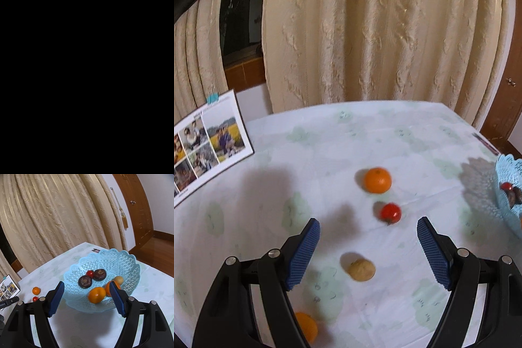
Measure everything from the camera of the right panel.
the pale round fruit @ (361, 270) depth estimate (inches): 5.7
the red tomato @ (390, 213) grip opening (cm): 2.8
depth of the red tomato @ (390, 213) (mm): 195
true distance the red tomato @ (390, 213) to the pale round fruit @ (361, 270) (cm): 7.8
